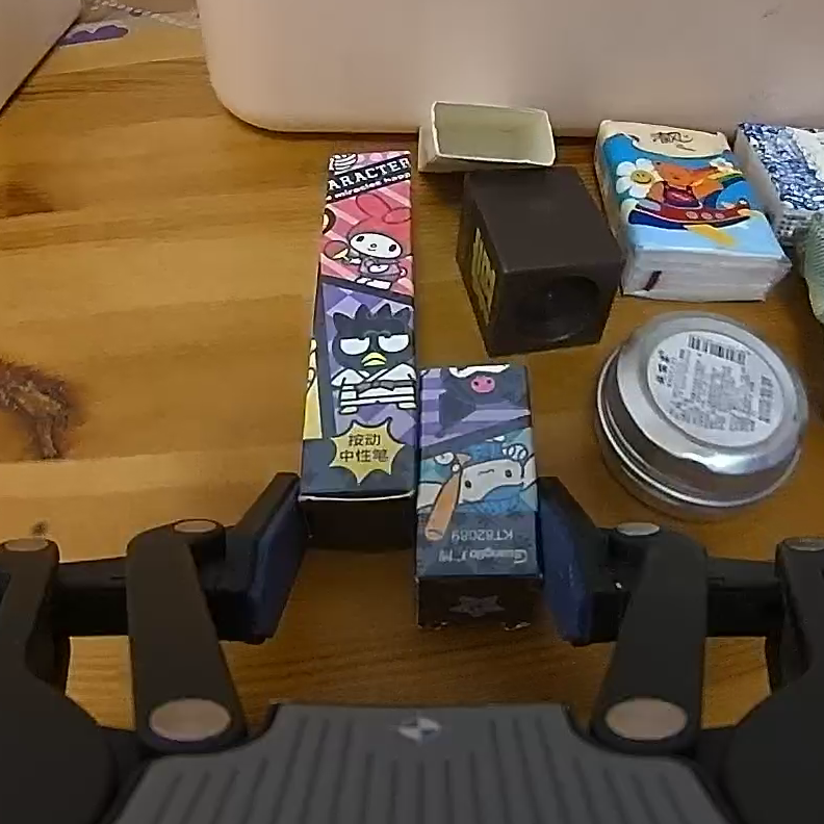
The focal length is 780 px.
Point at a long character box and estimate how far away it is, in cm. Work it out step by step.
Location: (367, 327)
Endpoints: (310, 326), (414, 329)
Span in the image = sqrt((414 - 310)**2 + (329 - 326)**2) = 104 px
Actual span ~ 2.3 cm
Distance = focal length * actual span / span in the image = 780 * 2.3 / 104 = 17.2 cm
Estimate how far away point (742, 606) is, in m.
0.09
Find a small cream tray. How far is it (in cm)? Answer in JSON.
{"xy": [489, 136], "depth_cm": 20.2}
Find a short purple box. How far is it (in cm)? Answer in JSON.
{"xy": [479, 462], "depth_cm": 14.5}
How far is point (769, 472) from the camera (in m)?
0.16
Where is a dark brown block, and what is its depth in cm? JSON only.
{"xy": [539, 275], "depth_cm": 18.4}
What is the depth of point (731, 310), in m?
0.22
